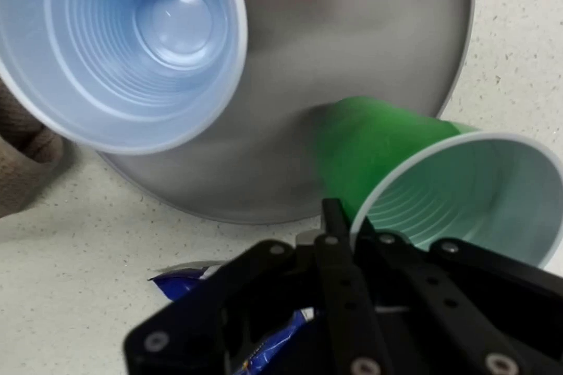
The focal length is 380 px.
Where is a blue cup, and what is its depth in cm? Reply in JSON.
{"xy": [142, 68], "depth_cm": 22.2}
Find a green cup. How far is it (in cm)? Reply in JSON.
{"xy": [366, 141], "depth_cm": 16.9}
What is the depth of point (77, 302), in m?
0.336
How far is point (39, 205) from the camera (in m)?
0.295
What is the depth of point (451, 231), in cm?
19.1
